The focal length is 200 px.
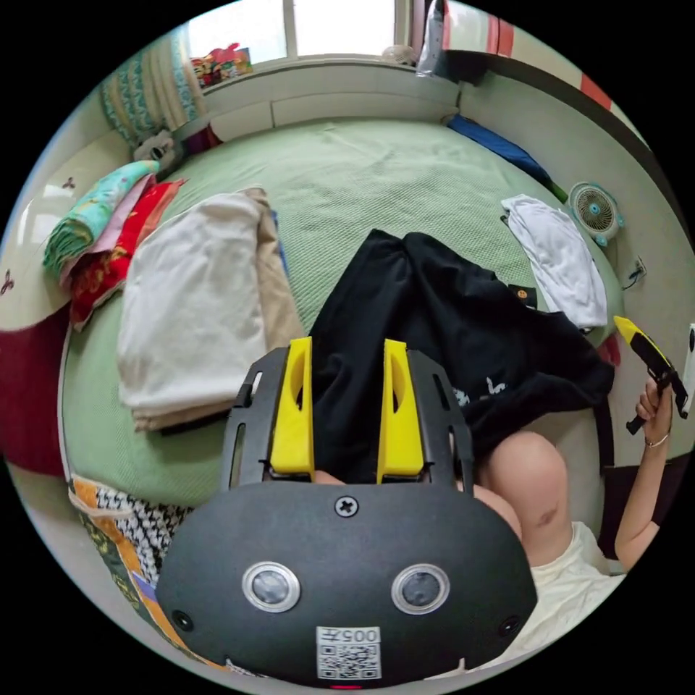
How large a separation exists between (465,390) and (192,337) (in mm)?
353

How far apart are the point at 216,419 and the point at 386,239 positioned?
0.39m

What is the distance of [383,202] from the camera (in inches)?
14.58

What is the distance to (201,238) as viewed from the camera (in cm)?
21.3

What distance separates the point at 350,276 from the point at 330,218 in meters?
0.15

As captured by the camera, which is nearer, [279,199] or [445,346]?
[445,346]

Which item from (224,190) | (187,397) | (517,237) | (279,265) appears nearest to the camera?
(187,397)

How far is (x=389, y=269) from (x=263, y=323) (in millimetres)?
200

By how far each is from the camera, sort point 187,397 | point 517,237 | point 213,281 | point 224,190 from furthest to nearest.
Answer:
point 224,190
point 517,237
point 213,281
point 187,397

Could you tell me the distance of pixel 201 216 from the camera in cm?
21.6

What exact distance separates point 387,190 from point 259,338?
0.44 meters

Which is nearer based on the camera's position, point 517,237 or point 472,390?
point 472,390

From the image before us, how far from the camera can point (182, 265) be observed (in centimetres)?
20.3

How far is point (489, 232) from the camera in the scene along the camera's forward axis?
1.129 ft

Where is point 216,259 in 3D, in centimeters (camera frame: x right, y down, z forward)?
(-17.3, -12.0, 21.6)

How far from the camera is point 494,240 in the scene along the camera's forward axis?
337mm

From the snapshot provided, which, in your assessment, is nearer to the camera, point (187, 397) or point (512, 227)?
point (187, 397)

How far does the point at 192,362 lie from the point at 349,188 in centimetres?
47.3

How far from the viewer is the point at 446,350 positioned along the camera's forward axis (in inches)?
10.19

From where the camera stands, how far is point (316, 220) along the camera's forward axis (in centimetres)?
34.5

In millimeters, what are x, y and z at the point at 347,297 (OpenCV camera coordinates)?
(-4, -77, 282)

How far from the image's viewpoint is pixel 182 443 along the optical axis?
23.3cm

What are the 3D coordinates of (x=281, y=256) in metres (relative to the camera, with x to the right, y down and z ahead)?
(-0.098, -0.136, 0.264)
